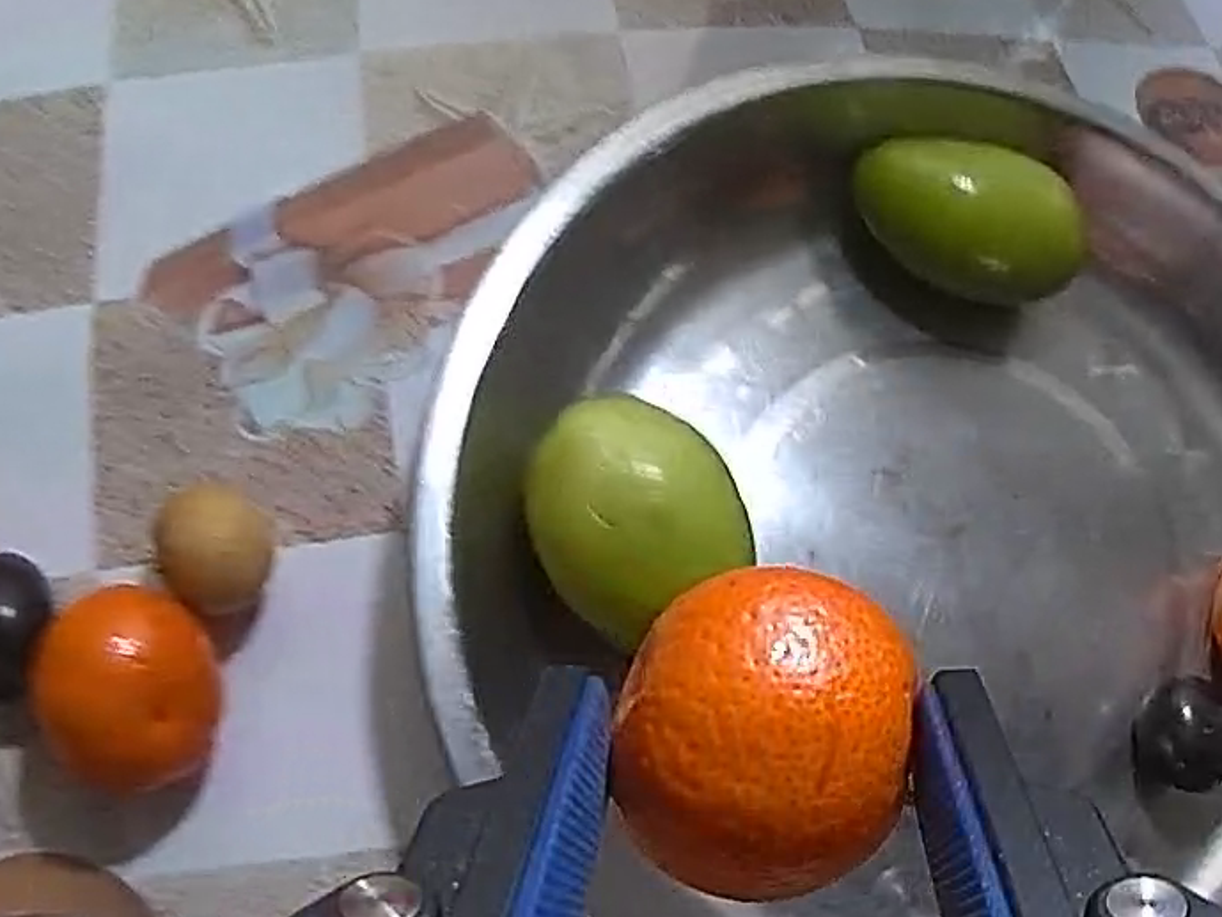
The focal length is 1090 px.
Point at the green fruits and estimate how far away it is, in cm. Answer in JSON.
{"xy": [632, 518], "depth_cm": 18.7}
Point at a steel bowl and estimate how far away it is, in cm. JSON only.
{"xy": [1056, 492], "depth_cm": 24.8}
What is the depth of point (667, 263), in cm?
23.5
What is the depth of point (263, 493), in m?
0.205
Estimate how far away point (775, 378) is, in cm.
24.2
